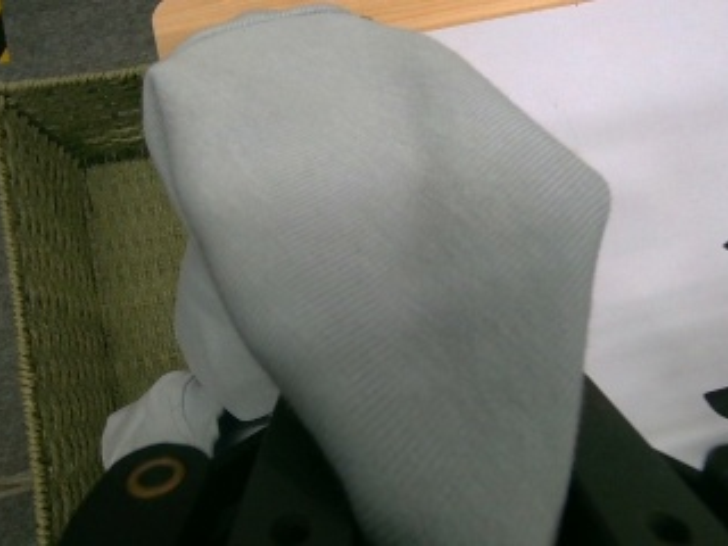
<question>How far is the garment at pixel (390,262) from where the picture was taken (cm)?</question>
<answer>6.4 centimetres.</answer>
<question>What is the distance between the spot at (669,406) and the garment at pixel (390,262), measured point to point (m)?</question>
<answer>Straight line: 0.467 metres.</answer>
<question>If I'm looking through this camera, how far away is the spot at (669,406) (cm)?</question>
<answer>Maybe 43.1 centimetres.</answer>
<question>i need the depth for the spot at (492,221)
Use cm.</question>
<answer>It's about 6.4 centimetres away.</answer>
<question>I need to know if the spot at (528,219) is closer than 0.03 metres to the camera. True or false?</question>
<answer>False</answer>
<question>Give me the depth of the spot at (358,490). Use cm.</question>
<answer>I'd estimate 6.1 centimetres.</answer>
